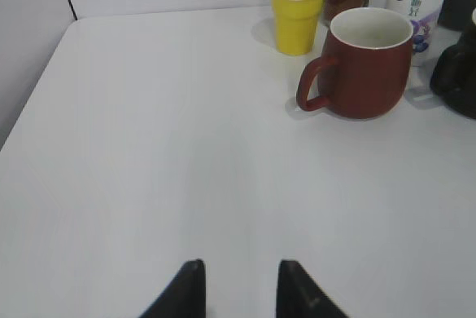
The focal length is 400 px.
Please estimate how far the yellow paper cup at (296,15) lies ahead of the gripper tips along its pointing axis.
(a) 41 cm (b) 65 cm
a
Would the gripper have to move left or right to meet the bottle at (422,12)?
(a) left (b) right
b
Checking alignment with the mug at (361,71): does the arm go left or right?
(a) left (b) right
b
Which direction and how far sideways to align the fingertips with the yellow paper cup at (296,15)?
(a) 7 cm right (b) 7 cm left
a
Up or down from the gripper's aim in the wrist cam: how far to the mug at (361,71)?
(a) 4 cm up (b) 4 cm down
a
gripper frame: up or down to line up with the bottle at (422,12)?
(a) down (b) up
b
